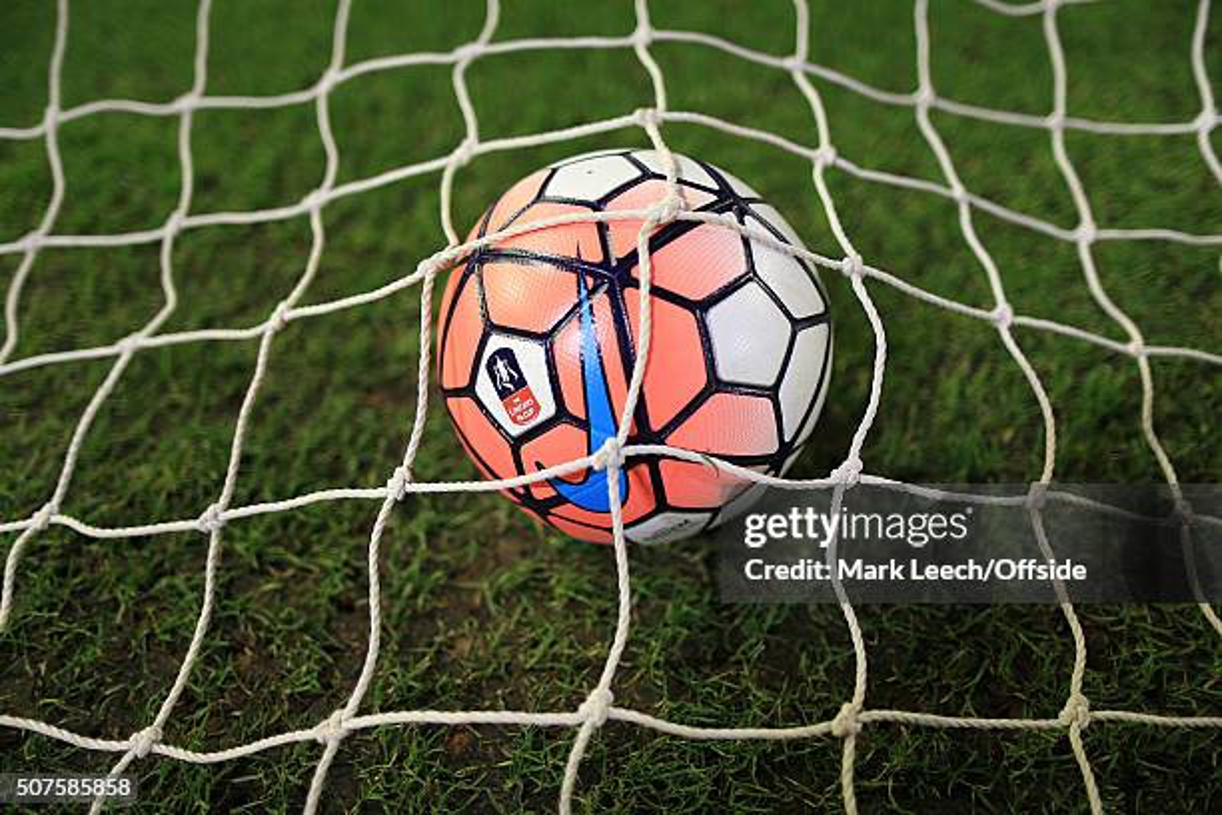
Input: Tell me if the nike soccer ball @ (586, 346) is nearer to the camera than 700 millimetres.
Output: no
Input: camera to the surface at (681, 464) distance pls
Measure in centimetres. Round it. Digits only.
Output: 93
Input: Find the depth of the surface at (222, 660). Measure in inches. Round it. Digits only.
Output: 42
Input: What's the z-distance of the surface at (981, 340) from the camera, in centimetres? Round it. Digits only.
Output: 121
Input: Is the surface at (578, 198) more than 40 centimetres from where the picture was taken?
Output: yes
